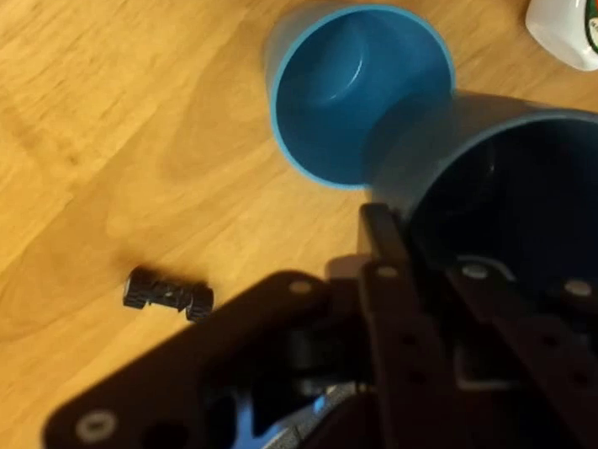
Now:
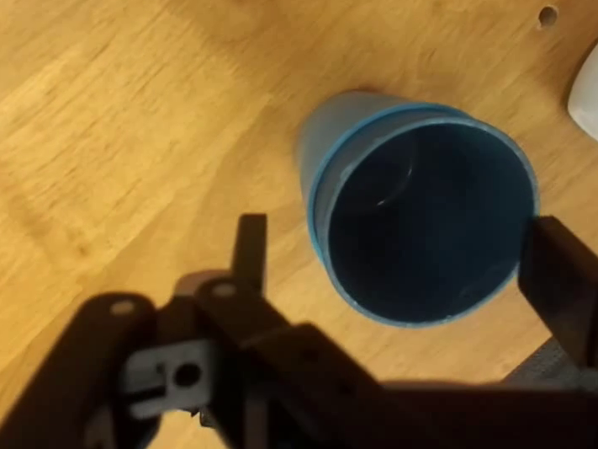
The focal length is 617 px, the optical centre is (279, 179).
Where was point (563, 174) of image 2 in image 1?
[520, 86]
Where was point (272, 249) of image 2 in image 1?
[251, 157]
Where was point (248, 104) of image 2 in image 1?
[225, 19]
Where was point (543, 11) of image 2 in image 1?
out of view
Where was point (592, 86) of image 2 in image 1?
[547, 0]
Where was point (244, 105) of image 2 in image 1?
[221, 20]
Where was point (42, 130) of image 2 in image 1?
[30, 43]
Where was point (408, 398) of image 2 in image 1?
on the gripper
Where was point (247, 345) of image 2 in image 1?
on the gripper
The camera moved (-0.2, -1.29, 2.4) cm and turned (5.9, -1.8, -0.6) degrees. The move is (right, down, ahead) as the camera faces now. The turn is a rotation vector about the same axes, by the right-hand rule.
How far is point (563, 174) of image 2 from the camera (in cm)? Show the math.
Same point in image 1: (520, 86)
Lens distortion: small
With the camera's turn undone = (520, 86) rotated by (-5.9, 1.8, 0.6) degrees = (541, 152)
Parallax in x = 541 − 563 = -22 px
Pixels from centre = 541 − 279 = 262 px
Depth = (focal length × move right − pixels from centre × move ahead) ÷ parallax = (617 × (-0.2) − 262 × 2.4) ÷ (-22) = (-123.4 − 628.8) ÷ (-22) = -752.2 ÷ (-22) = 34.2 cm
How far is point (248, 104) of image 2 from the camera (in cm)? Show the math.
Same point in image 1: (225, 19)
Lens distortion: small
With the camera's turn undone = (225, 19) rotated by (-5.9, 1.8, 0.6) degrees = (247, 85)
Parallax in y = 85 − 104 = -19 px
Pixels from centre = 85 − 179 = -94 px
Depth = (focal length × move down − pixels from centre × move ahead) ÷ parallax = (617 × (-1.29) − (-94) × 2.4) ÷ (-19) = (-795.93 − (-225.6)) ÷ (-19) = -570.33 ÷ (-19) = 30.0 cm
